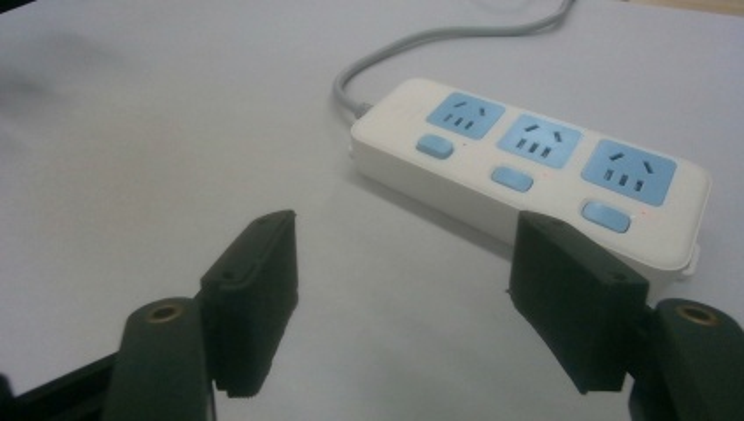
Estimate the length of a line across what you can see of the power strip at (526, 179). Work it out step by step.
Physical size ≈ 16.4 cm
Opposite edges: (355, 124), (696, 234)
Size in the image = √((696 − 355)² + (234 − 124)²) = 358 px
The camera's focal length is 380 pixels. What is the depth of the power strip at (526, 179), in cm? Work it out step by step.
Distance from the camera = focal length × physical size ÷ size in the image = 380 × 16.4 ÷ 358 = 17.4 cm
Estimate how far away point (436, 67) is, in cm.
30.3
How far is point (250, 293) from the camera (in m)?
0.067
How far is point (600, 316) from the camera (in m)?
0.068
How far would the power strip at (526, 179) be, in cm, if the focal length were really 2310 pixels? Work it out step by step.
Distance from the camera = focal length × physical size ÷ size in the image = 2310 × 16.4 ÷ 358 = 105.8 cm
